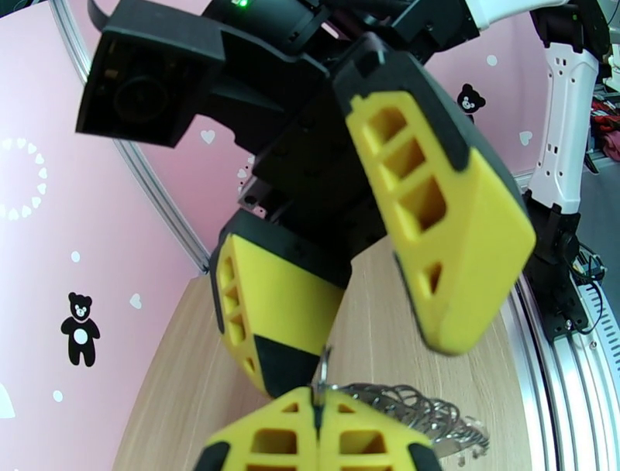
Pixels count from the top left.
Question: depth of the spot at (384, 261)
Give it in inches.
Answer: 22.8 inches

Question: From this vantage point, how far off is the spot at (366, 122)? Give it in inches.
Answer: 3.1 inches

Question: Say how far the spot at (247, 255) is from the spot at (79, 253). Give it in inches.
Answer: 24.9 inches

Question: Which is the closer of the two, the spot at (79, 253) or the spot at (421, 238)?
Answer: The spot at (421, 238)

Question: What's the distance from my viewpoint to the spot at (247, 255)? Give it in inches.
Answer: 4.7 inches

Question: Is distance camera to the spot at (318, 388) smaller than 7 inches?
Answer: Yep

